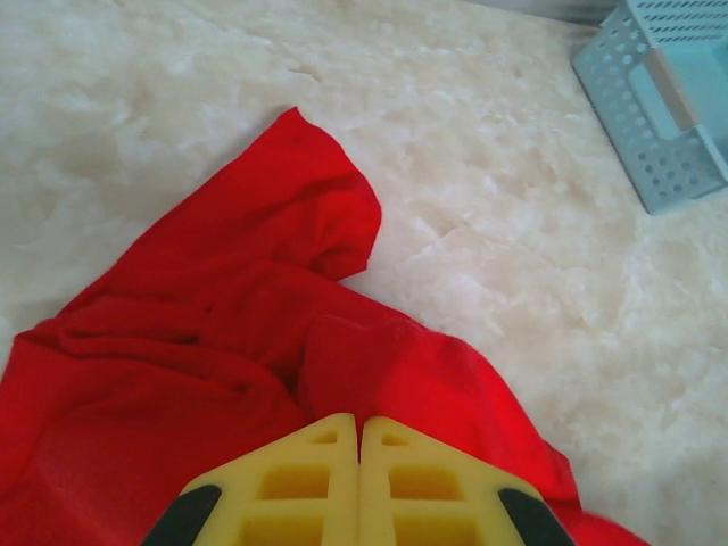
how much deeper in the frame is the point at (x=636, y=303) than the point at (x=27, y=375)
Give it in centimetres.
18.4
What is the direct line distance between the point at (x=135, y=222) and the point at (x=675, y=254) (centimetres)?
49.2
Work out how far the point at (x=709, y=422) is from the camera's viewpoint. Give it in centimetres.
39.4
